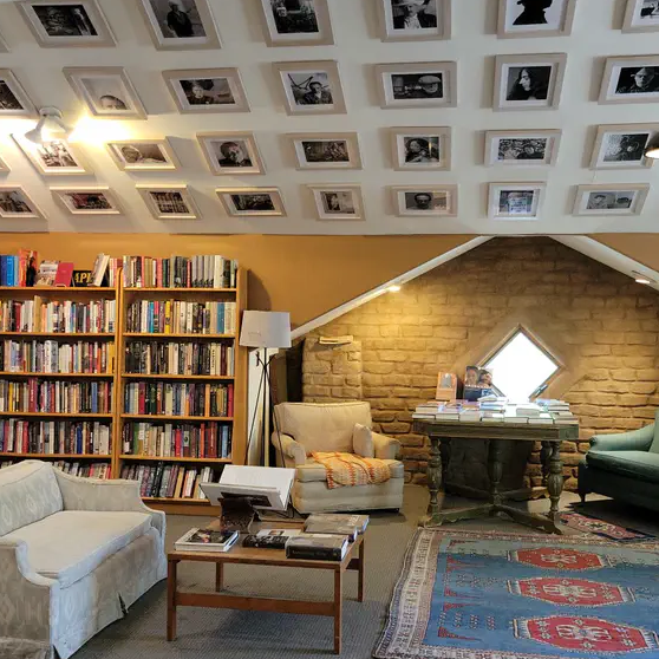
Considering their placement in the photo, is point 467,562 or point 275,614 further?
point 467,562

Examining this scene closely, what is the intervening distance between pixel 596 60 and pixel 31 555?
409 centimetres

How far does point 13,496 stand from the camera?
4454mm

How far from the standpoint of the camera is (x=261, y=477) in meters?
4.40

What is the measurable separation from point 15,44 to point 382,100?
2267 mm

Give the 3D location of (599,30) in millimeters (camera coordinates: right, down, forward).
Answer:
(1513, -1678, 4598)

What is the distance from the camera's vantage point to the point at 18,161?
20.3 ft

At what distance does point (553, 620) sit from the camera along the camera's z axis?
4245mm

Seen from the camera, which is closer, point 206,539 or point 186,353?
point 206,539

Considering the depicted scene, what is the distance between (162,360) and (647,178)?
3871 mm

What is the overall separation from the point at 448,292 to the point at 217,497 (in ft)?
13.3

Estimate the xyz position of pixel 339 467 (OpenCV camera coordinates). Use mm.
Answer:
(78, 1070, 6399)

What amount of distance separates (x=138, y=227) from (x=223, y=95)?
185 cm

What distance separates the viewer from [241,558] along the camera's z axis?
388 cm

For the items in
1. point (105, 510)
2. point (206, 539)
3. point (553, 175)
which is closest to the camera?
point (206, 539)

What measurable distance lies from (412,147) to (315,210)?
3.53 ft

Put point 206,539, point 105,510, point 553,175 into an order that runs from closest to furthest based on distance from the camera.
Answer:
point 206,539, point 105,510, point 553,175

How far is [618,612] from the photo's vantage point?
14.4 feet

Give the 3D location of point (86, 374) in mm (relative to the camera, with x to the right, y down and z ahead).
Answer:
(-1942, 364, 6589)

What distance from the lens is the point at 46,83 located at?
5323mm

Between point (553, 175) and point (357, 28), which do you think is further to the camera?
point (553, 175)

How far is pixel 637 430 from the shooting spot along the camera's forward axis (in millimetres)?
7199

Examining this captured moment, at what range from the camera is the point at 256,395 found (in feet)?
22.3
